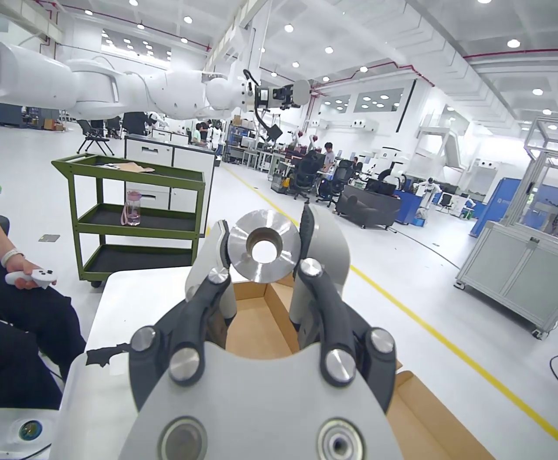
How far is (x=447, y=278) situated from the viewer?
2348 millimetres

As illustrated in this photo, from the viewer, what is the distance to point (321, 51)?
189.02 inches

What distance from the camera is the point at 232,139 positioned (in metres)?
5.937

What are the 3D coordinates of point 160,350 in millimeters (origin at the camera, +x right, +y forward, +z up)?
(-37, 67, -43)

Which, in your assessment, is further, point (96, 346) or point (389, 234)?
point (389, 234)

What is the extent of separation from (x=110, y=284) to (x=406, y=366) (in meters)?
1.555

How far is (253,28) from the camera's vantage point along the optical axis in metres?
3.810

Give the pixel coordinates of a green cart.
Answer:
(87,209)

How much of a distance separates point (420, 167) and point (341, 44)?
3.308 metres

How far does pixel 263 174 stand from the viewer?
587.4cm

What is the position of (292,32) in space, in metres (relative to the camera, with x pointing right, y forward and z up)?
(0.449, 4.386, 4.181)

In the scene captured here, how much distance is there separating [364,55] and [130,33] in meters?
6.215

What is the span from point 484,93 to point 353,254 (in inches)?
186.62

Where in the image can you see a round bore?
(263, 245)

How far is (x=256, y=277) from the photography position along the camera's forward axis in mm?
109

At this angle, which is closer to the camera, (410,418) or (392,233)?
(410,418)

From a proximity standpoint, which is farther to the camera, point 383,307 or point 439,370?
point 383,307

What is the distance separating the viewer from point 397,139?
16.690 ft

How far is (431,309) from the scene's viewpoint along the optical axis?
1751 millimetres
